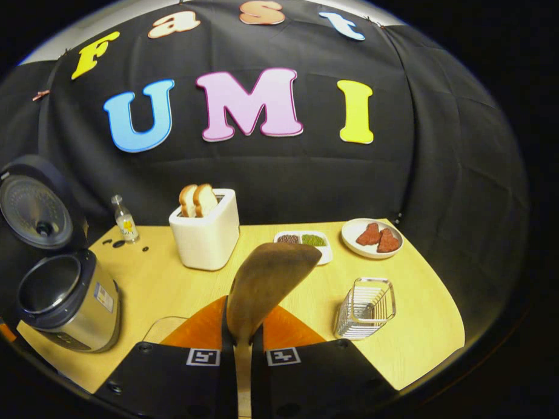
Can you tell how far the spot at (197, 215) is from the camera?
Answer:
40.9 cm
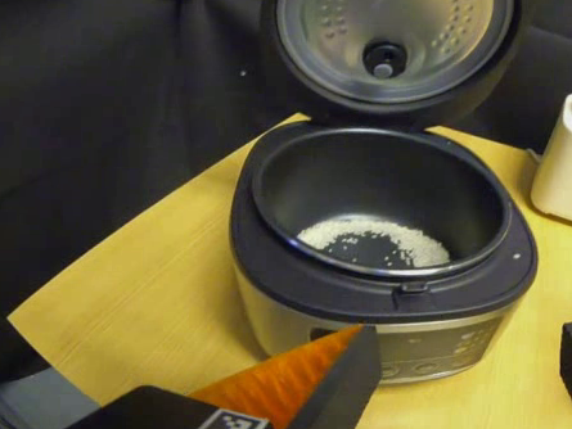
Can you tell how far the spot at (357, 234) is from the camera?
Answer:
42.5 cm
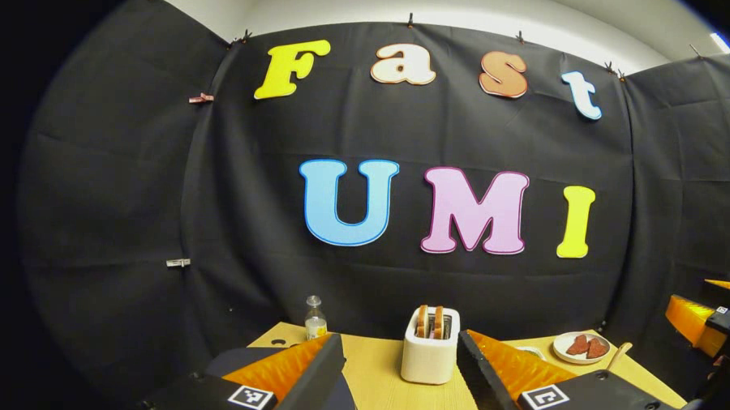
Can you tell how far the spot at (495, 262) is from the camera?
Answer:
73.1 cm
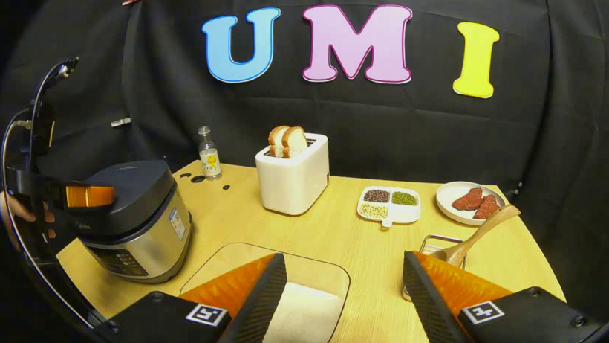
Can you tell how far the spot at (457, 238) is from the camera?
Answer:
42.2 cm
